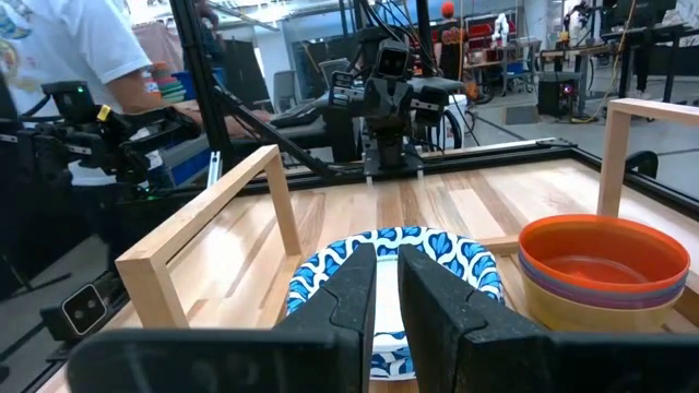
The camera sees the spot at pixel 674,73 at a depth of 189.7 in.
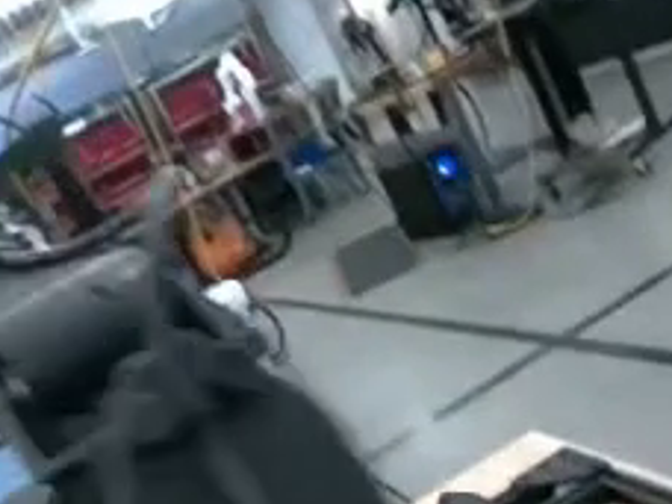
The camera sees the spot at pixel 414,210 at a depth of 252.9 in.
